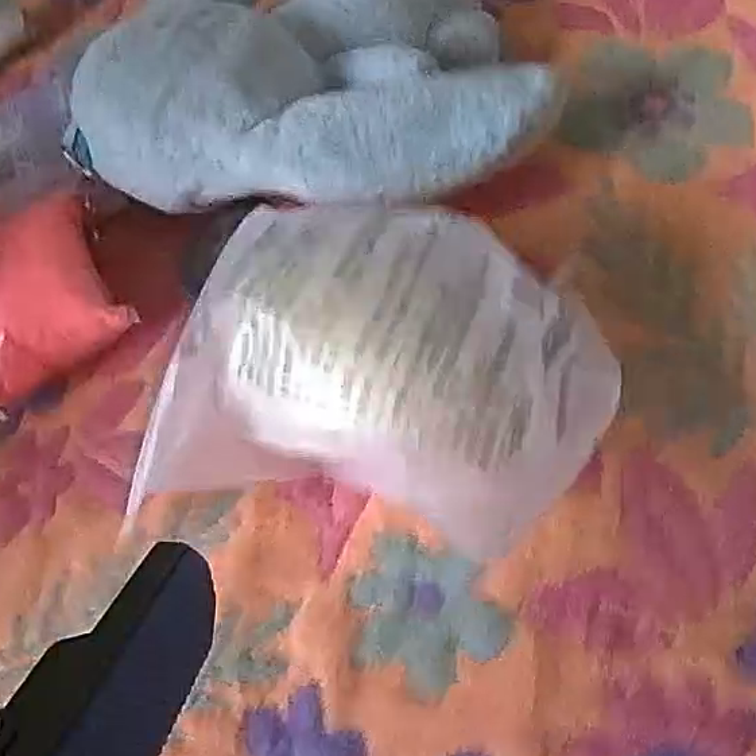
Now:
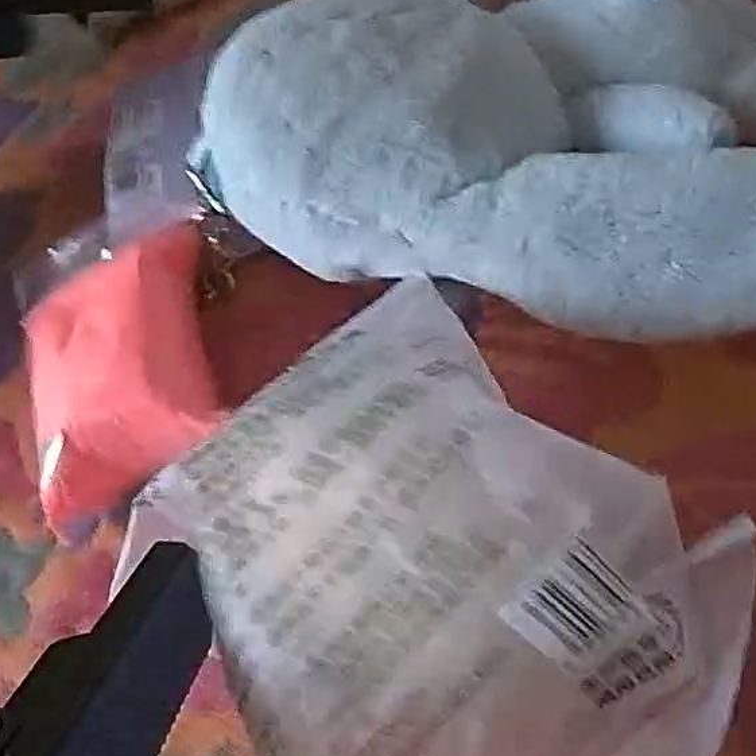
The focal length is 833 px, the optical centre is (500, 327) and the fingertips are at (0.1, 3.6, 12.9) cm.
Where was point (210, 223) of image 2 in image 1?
[84, 190]
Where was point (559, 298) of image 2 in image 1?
[327, 183]
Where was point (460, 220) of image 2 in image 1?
[257, 144]
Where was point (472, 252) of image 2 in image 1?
[267, 164]
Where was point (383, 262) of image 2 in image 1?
[210, 184]
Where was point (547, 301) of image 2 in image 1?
[319, 185]
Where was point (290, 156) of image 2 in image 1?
[141, 116]
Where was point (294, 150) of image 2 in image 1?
[143, 111]
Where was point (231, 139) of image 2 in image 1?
[97, 113]
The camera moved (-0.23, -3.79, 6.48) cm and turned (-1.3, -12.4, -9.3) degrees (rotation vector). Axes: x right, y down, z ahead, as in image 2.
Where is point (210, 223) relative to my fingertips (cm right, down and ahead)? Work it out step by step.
In image 1: (84, 190)
Lens distortion: too large to triangulate
Depth by eye ≈ 17.1 cm
Right of the camera ≈ -6.3 cm
Down from the camera ≈ -2.3 cm
From the fingertips = (right, down, depth) - fingertips = (-6.3, -2.3, 17.1) - (0.1, 3.6, 12.9) = (-6.4, -5.9, 4.2) cm
Between the fingers? no
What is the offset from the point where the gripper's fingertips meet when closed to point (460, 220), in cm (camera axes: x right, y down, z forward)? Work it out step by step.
In image 1: (257, 144)
Lens distortion: too large to triangulate
Depth by eye ≈ 13.2 cm
Right of the camera = (x - centre x) · depth / focal length = (460 - 500) · 13.2 / 833 = -0.6 cm
Down from the camera = (y - centre y) · depth / focal length = (220 - 327) · 13.2 / 833 = -1.7 cm
From the fingertips = (right, down, depth) - fingertips = (-0.6, -1.7, 13.2) - (0.1, 3.6, 12.9) = (-0.7, -5.3, 0.3) cm
Between the fingers? no
